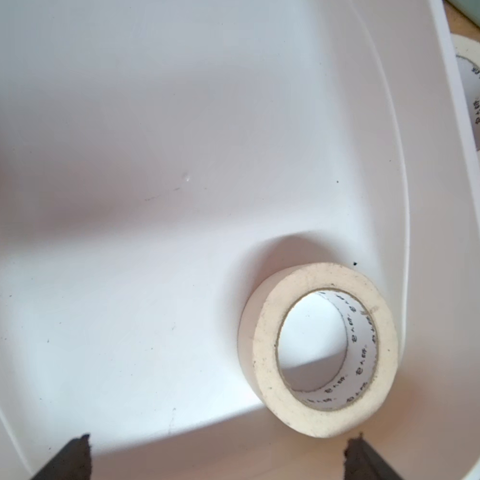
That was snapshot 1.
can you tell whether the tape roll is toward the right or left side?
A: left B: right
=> B
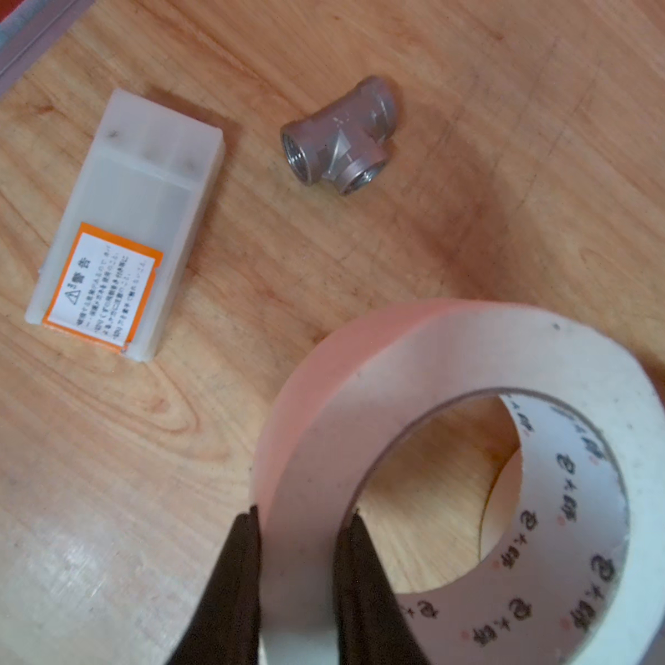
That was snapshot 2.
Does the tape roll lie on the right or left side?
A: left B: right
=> B
